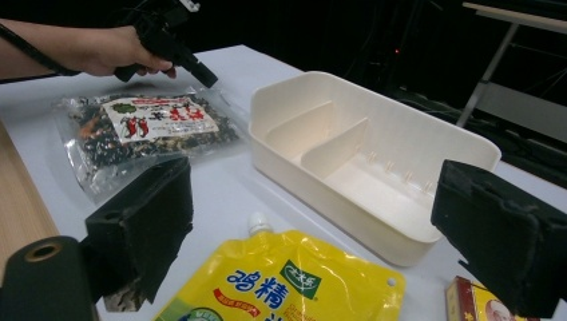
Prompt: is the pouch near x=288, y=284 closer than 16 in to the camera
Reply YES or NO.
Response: YES

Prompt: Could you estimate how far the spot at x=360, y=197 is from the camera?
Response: 13.3 in.

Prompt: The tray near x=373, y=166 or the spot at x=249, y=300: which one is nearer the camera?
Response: It looks like the spot at x=249, y=300 is nearer.

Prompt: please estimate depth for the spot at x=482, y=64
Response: It's 70.5 in away.

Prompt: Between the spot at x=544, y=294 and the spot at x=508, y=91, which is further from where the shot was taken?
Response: The farther one is the spot at x=508, y=91.

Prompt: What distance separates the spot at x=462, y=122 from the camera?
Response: Roughly 62.8 in from the viewpoint.

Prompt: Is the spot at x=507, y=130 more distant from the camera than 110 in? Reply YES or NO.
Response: NO

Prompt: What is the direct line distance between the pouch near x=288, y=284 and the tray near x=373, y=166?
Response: It comes to 8.2 in.

